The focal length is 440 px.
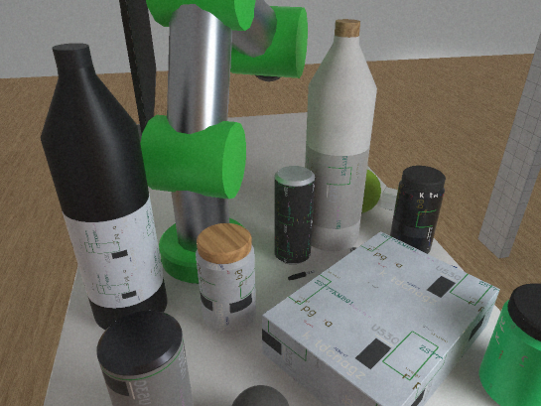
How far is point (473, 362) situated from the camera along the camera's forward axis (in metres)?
0.470

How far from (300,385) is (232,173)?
0.255 m

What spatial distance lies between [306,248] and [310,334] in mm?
189

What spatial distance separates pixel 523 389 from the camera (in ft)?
1.294

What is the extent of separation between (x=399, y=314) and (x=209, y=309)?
20.7 centimetres

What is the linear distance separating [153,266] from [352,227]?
0.289 m

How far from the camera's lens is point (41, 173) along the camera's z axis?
103.53 inches

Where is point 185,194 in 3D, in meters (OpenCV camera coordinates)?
(-0.105, -0.011, 0.542)

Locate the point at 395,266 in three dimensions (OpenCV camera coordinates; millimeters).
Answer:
(151, 76, 519)

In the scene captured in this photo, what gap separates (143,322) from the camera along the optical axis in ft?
1.192

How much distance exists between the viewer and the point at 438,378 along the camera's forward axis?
42.6cm

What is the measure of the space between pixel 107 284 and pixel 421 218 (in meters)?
0.403

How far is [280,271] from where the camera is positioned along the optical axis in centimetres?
60.5

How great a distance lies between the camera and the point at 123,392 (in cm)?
33.6

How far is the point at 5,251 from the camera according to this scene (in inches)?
77.70

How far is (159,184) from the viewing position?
535mm

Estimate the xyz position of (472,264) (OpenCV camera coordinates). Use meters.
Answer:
(0.880, 0.269, 1.874)
